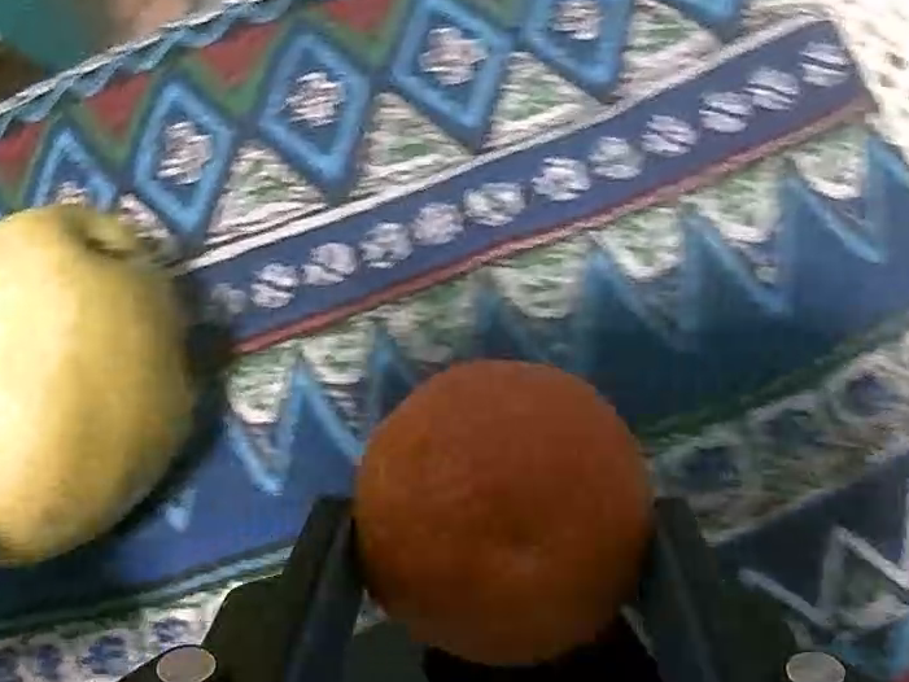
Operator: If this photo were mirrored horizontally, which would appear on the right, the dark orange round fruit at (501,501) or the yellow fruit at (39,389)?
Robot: the yellow fruit
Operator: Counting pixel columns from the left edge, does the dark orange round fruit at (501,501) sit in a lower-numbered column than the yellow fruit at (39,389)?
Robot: no
